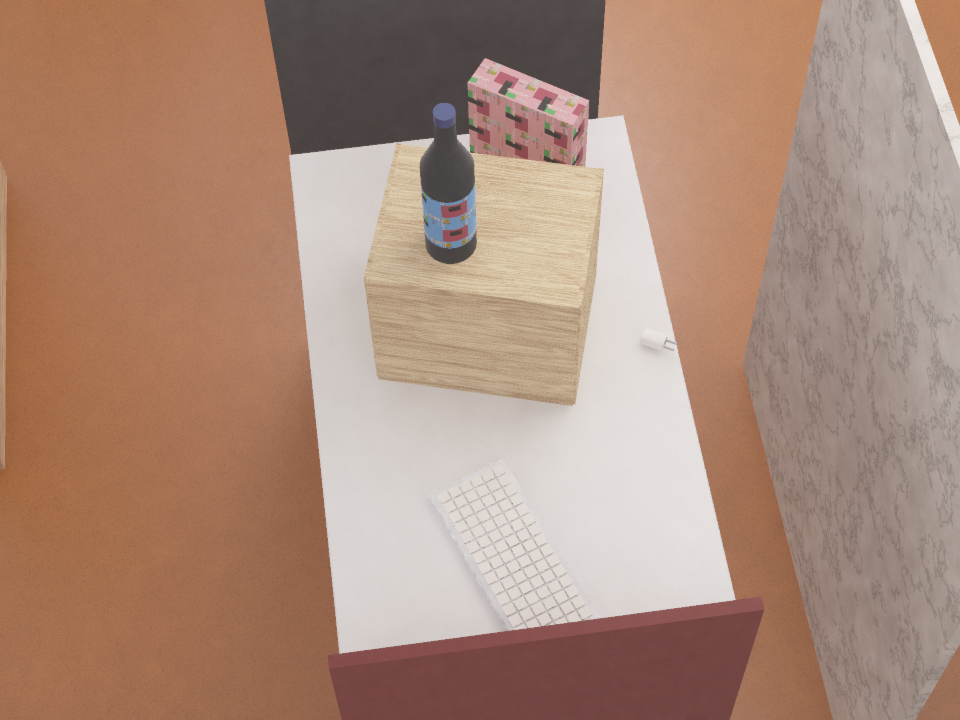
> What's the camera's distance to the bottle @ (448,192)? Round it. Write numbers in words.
Two hundred thirty-seven centimetres.
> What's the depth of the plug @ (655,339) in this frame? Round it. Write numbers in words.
Two hundred seventy-five centimetres.
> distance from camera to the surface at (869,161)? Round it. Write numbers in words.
Two hundred seventy-one centimetres.
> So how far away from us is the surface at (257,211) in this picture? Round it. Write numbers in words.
Four hundred nine centimetres.
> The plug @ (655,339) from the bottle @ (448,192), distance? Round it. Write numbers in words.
Fifty-four centimetres.
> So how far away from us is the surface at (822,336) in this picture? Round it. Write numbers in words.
Three hundred thirteen centimetres.
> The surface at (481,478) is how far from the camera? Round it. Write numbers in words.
Two hundred sixty-four centimetres.
